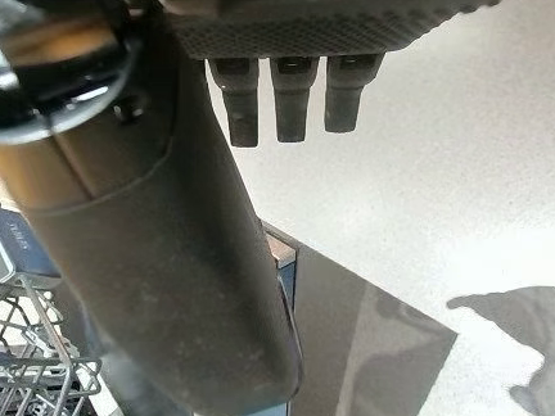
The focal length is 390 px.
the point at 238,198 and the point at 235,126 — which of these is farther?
the point at 235,126

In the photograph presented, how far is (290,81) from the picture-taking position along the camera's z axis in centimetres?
14.2

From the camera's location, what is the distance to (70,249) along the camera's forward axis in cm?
5.7

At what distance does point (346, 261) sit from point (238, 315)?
646 millimetres

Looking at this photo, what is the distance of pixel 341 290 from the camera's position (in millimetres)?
696

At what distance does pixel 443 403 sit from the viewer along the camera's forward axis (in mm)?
597

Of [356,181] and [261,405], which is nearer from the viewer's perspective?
[261,405]

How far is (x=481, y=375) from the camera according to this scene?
1.910 ft

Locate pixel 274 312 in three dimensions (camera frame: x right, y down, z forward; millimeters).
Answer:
(-1, 21, 79)

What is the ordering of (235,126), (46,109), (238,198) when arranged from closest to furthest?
(46,109)
(238,198)
(235,126)

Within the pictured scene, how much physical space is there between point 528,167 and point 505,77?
145 millimetres

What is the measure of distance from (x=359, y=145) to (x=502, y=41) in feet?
0.866

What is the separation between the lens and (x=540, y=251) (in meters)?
0.574

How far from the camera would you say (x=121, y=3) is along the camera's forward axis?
5.0cm

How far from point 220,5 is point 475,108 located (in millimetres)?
670

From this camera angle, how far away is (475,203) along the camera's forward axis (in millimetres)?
615

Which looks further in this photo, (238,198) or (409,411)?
(409,411)

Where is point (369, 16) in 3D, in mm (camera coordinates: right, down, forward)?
(16, -33, 69)

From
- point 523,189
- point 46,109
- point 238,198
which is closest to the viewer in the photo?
point 46,109

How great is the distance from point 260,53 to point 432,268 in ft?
2.004

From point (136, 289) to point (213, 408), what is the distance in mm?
36

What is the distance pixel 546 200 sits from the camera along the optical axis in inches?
22.83

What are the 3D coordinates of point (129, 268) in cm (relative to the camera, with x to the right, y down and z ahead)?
(-2.3, 1.0, 5.9)
